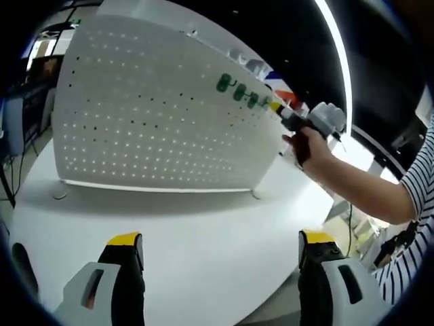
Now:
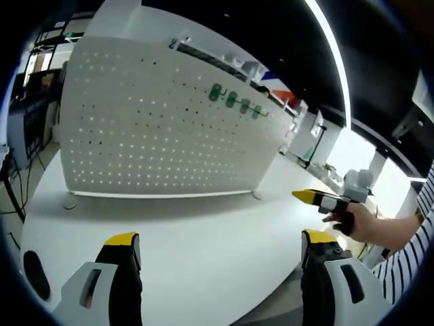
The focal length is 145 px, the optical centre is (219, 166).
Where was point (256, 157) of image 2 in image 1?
[259, 155]
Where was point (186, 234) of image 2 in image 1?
[182, 232]
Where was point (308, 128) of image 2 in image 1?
hidden
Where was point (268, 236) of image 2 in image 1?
[267, 237]
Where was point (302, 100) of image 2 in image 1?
[303, 103]
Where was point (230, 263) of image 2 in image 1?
[228, 264]
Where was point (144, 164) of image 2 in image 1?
[141, 154]
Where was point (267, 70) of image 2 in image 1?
[271, 69]
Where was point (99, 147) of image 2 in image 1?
[94, 132]
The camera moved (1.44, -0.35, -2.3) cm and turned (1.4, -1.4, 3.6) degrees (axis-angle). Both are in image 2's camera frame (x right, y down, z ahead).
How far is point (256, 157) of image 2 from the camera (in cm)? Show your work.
Match in image 1: (259, 155)
Lens distortion: small
Corrected for the turn = (259, 155) rotated by (-1.4, 1.4, -3.6) degrees = (262, 156)
Shift in x = 262 - 256 = 6 px, too small to triangulate
Depth by eye ≈ 52.4 cm
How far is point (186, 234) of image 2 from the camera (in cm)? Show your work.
Match in image 1: (182, 232)
Lens distortion: too large to triangulate
Depth by eye ≈ 31.9 cm
